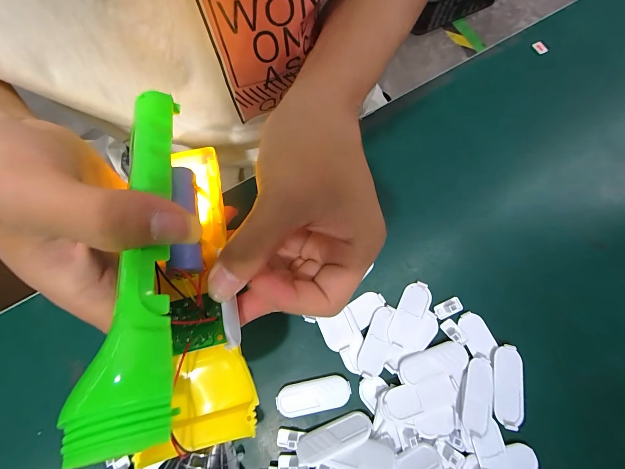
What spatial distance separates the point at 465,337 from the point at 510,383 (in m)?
0.04

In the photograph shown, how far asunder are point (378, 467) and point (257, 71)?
268 mm

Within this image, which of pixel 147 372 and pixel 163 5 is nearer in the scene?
pixel 147 372

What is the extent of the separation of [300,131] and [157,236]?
0.245 ft

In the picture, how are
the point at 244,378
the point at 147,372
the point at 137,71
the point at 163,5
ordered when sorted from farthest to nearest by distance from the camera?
the point at 137,71 > the point at 163,5 > the point at 244,378 > the point at 147,372

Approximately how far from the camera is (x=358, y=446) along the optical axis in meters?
0.19

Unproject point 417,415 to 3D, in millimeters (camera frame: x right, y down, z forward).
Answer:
(67, 116, 192)

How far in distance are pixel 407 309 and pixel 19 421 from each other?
27.7 cm

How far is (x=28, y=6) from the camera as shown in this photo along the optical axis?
15.7cm

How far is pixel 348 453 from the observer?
0.18 meters

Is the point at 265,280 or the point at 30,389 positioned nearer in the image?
the point at 265,280

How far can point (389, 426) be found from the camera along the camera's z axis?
193 millimetres

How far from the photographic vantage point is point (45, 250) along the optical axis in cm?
11.3

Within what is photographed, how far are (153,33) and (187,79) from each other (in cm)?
3.4

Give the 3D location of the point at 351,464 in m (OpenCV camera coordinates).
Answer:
(0.023, 0.139, 0.181)

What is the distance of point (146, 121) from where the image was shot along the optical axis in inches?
5.76

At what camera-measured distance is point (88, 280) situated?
122mm

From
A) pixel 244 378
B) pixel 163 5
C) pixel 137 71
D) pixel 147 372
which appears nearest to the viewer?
pixel 147 372

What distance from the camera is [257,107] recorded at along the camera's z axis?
0.25 metres

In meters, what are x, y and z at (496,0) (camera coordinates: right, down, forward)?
(0.751, -0.954, 1.222)

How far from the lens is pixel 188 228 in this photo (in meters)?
0.11

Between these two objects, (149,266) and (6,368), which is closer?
(149,266)

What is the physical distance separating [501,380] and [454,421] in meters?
0.04
